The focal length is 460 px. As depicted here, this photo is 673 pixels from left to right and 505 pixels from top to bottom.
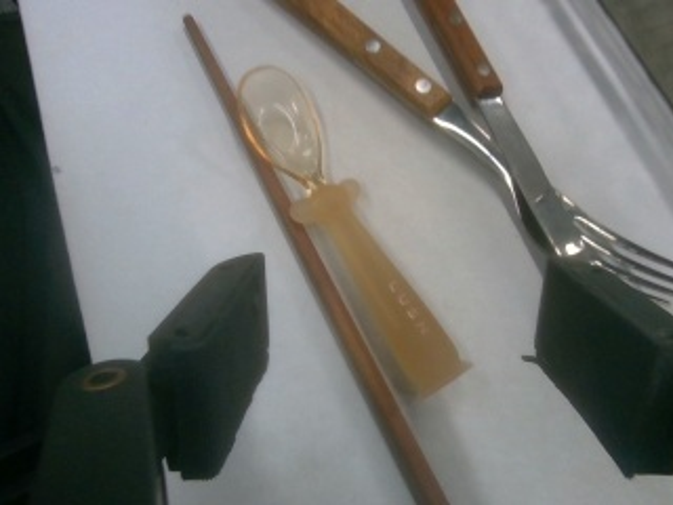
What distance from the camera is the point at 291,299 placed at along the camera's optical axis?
0.162 meters

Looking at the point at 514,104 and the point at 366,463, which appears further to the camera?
the point at 514,104

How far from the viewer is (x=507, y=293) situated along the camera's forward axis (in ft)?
0.533

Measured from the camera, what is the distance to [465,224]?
6.71 inches

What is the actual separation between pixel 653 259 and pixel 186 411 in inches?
6.82

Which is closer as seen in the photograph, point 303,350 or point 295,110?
point 303,350

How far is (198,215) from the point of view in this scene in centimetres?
17.0

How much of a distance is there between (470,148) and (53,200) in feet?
0.513

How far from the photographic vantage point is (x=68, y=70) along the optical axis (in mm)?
188

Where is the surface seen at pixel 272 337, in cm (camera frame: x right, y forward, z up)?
(-2.2, 15.7, -2.9)

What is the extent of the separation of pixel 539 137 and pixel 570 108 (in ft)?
0.070

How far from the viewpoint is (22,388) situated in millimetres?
184

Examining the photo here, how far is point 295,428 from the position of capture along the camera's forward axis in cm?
14.9

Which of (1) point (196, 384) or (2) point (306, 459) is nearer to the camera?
(1) point (196, 384)

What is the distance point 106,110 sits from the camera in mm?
183

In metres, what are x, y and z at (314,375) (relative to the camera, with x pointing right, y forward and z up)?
(-0.007, 0.154, -0.041)

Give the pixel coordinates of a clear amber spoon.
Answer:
[358, 253]

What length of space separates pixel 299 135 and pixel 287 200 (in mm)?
29
